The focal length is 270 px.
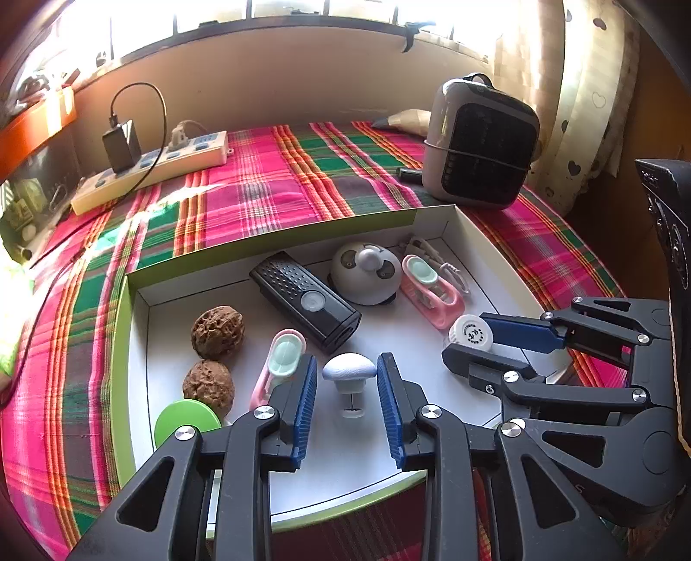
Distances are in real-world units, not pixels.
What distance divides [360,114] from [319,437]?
0.554 m

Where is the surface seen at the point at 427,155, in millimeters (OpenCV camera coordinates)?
(80, -135, 226)

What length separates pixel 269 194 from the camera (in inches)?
9.25

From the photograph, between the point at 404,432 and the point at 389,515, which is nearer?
the point at 404,432

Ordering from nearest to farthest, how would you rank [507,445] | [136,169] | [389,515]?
1. [507,445]
2. [389,515]
3. [136,169]

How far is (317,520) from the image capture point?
0.066m

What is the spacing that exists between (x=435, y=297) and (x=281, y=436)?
4.46 inches

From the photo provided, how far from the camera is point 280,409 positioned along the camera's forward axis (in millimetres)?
81

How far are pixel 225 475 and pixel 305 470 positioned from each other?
0.068m

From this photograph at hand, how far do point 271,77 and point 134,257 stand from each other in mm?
404

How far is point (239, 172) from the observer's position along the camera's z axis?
0.871ft

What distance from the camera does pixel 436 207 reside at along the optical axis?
18.3cm

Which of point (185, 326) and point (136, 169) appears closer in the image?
point (185, 326)

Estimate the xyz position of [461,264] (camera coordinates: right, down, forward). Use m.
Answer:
(0.091, -0.023, 0.196)

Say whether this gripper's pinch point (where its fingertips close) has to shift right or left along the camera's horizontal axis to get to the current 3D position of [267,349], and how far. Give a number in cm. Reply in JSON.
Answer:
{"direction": "left", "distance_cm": 4.3}

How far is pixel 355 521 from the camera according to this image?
0.092 meters

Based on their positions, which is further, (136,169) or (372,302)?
(136,169)

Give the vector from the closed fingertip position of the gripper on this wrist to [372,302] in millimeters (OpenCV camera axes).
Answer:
(17, -30, 31)

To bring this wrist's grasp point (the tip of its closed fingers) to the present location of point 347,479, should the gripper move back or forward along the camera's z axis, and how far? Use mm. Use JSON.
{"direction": "back", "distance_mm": 26}

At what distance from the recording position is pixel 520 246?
0.752 ft

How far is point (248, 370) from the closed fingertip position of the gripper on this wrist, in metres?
0.053

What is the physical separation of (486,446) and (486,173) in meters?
0.244

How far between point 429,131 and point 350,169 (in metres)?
0.105

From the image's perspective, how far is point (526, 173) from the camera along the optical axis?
0.690 feet

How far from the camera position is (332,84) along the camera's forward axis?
0.393 meters

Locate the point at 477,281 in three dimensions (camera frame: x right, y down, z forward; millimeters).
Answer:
(101, -10, 186)

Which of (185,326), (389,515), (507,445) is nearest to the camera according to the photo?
(507,445)
